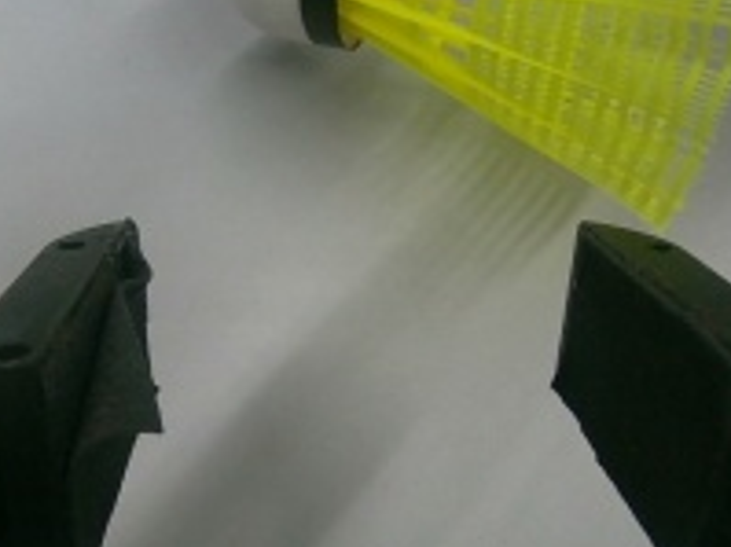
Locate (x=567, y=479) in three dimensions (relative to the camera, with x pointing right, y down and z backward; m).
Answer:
(0.036, 0.037, -0.143)

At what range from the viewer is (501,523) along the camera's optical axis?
0.138m

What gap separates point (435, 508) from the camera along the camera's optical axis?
0.446ft

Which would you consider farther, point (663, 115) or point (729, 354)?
point (663, 115)

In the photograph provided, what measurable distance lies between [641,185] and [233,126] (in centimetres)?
7.3

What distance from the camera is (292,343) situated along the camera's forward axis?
139 millimetres

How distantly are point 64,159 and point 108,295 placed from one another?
2.26 inches

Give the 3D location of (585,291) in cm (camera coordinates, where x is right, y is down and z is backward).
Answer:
(2.6, 0.2, -9.7)

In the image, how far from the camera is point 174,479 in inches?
5.02

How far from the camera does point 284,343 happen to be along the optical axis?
0.456ft

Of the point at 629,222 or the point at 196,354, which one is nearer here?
the point at 196,354

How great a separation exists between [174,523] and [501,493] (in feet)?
0.186

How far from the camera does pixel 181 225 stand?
0.142 meters

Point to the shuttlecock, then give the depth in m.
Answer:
(530,20), 0.116 m

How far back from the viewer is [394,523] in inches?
5.25

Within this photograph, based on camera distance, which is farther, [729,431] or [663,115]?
[663,115]

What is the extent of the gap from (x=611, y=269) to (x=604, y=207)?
76mm

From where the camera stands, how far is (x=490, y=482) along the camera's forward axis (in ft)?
0.458
